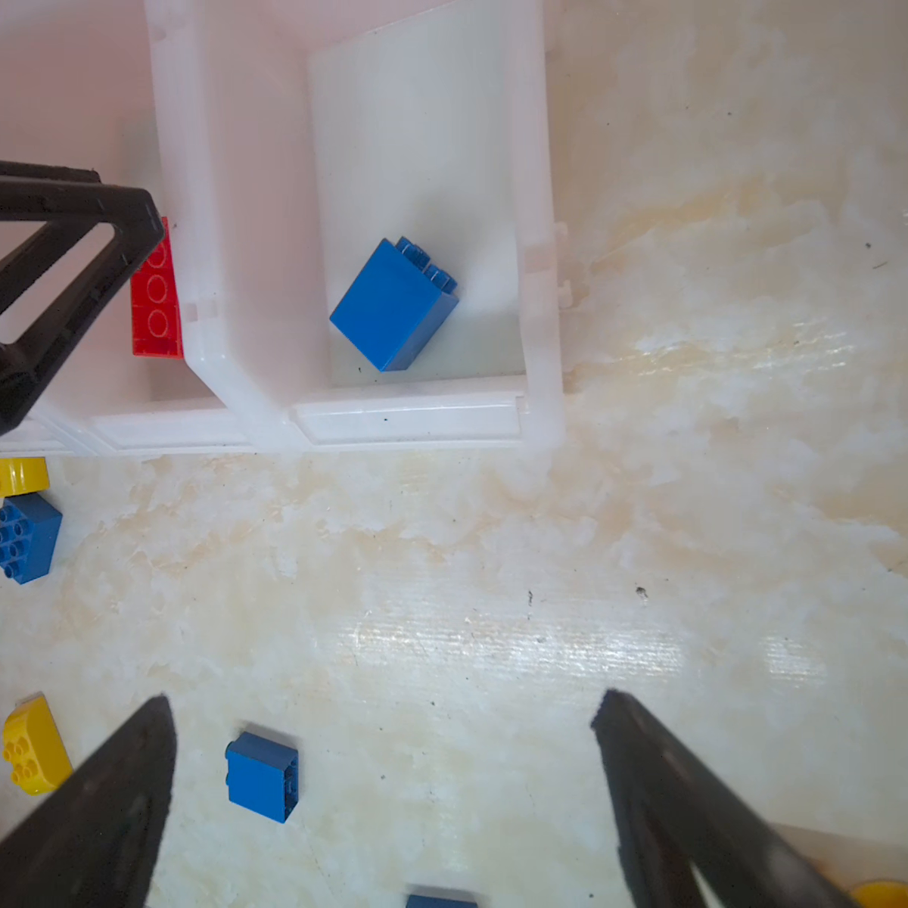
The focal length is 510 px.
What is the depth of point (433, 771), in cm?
26.1
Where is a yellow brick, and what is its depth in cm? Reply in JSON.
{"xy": [33, 748], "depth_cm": 36.2}
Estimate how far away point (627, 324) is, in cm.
20.2
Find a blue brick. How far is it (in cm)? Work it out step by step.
Location: (260, 761)
Edge pixels: (228, 764), (297, 789)
Size in pixels = sqrt((297 - 228)**2 + (789 - 764)**2) = 73 px
Real size ~ 4.2 cm
Depth = focal length * real size / size in pixels = 510 * 4.2 / 73 = 29.3 cm
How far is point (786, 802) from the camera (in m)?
0.202
